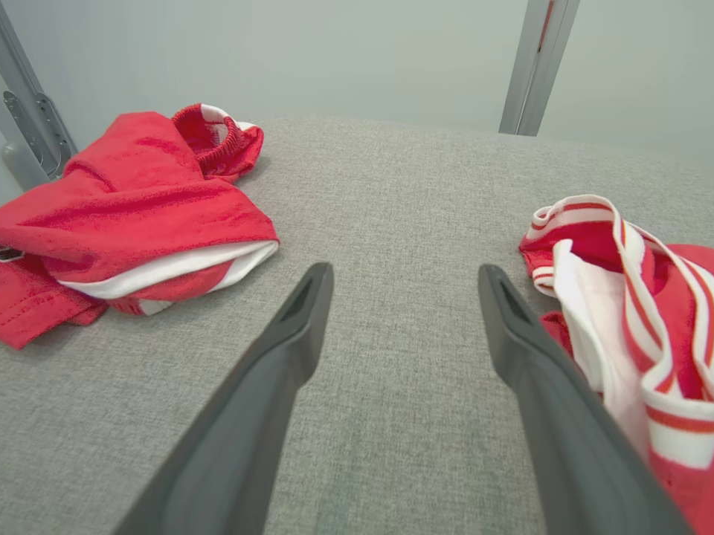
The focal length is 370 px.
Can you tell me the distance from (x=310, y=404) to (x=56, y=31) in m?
0.945

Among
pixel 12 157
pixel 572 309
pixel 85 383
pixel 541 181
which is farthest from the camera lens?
pixel 12 157

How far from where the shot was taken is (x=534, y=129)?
63.2 centimetres

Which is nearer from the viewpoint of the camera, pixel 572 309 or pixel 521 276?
pixel 572 309

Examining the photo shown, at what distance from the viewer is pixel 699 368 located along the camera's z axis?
110 millimetres

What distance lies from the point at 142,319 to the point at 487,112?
2.115ft

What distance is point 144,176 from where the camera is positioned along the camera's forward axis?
20.9cm

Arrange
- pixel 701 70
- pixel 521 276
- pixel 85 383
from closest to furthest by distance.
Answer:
pixel 85 383, pixel 521 276, pixel 701 70

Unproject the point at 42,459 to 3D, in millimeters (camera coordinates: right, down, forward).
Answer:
(-123, 75, 150)

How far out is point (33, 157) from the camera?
0.635m

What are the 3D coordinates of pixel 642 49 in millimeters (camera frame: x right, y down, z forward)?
(453, -348, 505)

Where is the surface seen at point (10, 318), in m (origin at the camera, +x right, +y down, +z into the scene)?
(-0.154, 0.023, 0.171)

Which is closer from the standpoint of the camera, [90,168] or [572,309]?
[572,309]

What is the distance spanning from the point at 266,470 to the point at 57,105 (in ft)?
3.517

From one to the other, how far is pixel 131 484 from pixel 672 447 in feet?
0.584

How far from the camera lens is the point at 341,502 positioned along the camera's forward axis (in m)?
0.133

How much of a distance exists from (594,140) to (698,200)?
437 mm

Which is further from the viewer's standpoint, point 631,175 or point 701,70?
point 701,70

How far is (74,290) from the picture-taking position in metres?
0.190

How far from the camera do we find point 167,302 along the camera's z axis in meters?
0.193

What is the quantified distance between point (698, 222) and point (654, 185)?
0.054 metres

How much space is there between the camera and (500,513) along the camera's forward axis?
12.7 centimetres

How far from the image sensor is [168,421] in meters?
0.156
